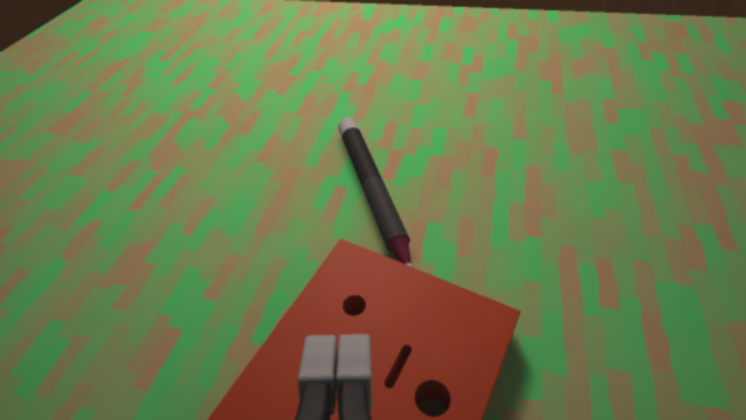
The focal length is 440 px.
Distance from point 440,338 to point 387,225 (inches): 2.9 inches
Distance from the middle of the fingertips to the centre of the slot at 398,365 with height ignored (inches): 1.0 inches
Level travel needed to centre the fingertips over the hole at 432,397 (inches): 1.2 inches
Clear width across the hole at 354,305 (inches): 0.4 inches
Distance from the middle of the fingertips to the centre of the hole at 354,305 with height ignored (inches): 1.9 inches
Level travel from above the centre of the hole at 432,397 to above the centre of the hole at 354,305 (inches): 2.0 inches
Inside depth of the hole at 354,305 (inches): 0.5 inches
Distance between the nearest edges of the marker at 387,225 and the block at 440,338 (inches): 0.2 inches
